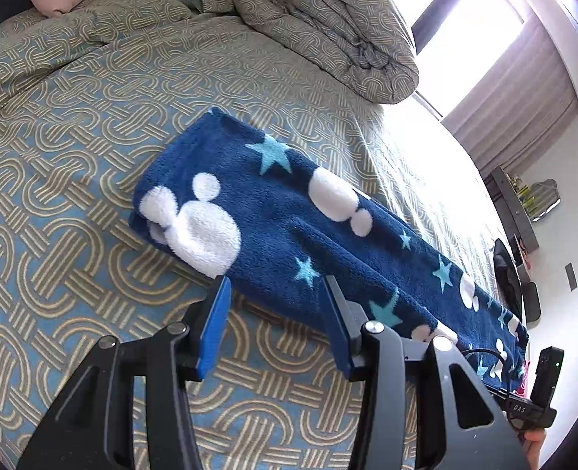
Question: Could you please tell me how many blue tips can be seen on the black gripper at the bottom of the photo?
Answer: There are two blue tips on the gripper.

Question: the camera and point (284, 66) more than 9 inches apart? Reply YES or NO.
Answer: YES

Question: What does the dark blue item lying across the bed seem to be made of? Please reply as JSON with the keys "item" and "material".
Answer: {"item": "dark blue blanket", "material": "soft, fuzzy fabric"}

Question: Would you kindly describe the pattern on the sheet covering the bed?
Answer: The sheet has a pattern of interlocking curved and straight striped bands.

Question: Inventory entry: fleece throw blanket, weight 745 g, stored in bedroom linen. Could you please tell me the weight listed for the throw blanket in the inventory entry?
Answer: 745 g

